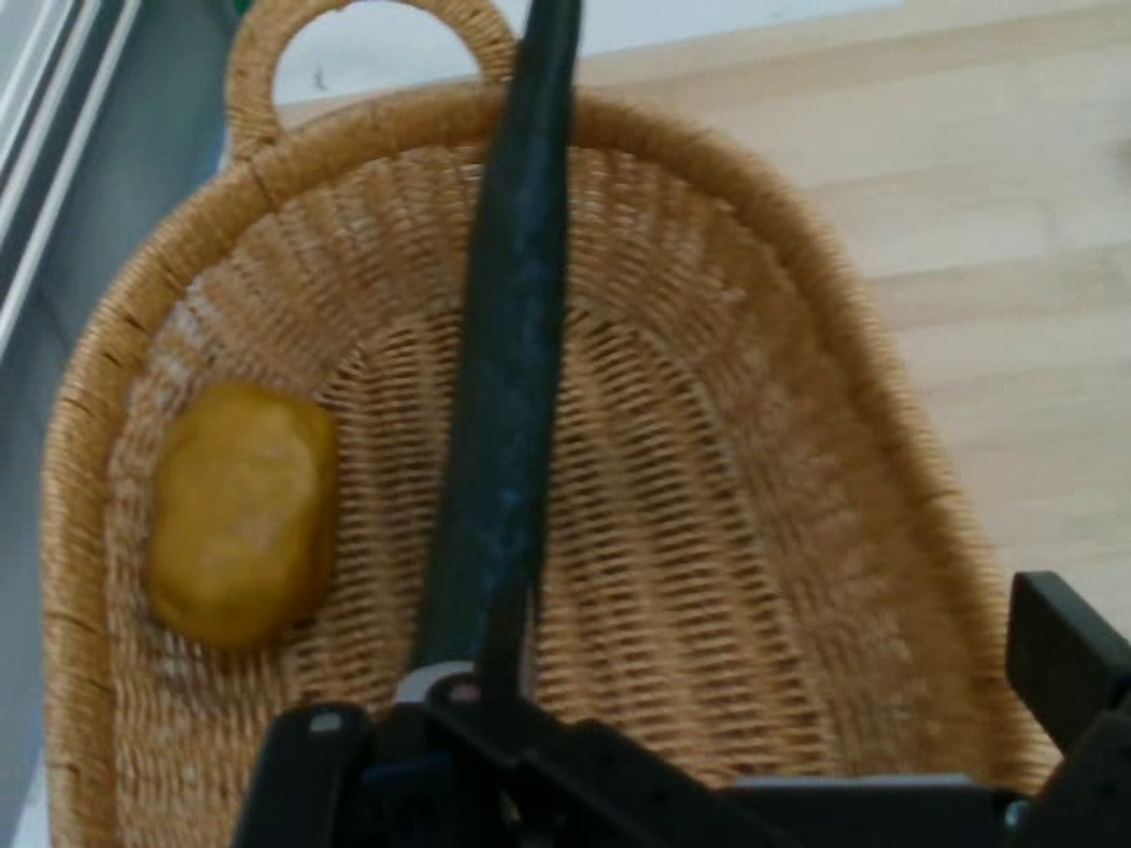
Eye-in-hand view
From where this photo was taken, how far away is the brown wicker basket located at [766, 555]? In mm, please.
362 mm
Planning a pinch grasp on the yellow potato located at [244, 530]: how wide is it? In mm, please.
55 mm
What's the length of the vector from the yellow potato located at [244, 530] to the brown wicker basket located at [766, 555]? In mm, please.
171 mm
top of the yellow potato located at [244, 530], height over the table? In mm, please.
70 mm
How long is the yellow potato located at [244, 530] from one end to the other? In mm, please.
87 mm
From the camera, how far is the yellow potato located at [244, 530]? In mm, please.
336 mm
